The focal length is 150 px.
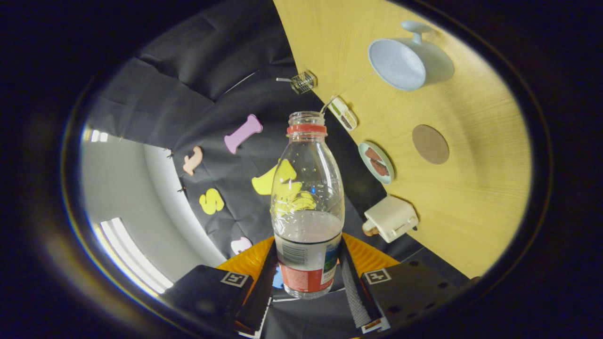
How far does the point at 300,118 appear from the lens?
4.20 inches

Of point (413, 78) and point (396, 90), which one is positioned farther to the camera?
point (396, 90)

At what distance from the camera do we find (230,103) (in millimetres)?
768

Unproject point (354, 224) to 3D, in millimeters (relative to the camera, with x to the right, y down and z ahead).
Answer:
(263, 329, 747)

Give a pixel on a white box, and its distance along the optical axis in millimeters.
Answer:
(391, 217), 465 millimeters

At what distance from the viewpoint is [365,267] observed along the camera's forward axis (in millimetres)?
75

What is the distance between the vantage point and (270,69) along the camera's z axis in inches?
28.91

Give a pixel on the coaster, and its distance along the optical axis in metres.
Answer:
(431, 144), 0.200 metres

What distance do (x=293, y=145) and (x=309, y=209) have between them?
0.172 feet

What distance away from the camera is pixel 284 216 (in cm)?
10.2

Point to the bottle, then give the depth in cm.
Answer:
(306, 207), 9.9 cm

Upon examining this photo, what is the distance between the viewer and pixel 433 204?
290mm

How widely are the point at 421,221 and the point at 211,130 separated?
3.963 feet

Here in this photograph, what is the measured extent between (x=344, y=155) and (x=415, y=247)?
82.5 cm

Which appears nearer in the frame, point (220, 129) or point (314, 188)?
point (314, 188)

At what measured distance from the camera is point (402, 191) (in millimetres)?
448

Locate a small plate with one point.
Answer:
(376, 162)

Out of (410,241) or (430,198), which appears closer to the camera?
(430,198)

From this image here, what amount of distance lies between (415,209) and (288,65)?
108.8cm

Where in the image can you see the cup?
(397, 64)

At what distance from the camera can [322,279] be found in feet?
0.33

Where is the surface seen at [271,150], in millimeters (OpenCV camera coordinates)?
(-179, -122, 764)
